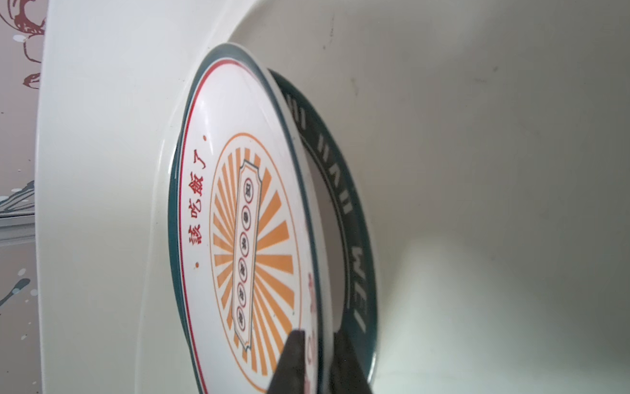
Between the surface at x=118, y=38 and the surface at x=541, y=109, the more distant from the lens is the surface at x=118, y=38.
From the look of it, the surface at x=499, y=43 is 9cm from the camera.
Comparing the surface at x=358, y=313 with the surface at x=37, y=30, the nearer to the camera is the surface at x=358, y=313.
The camera sees the surface at x=245, y=170 at a depth of 16cm.
Looking through the camera, the surface at x=171, y=14 is about 16cm away.
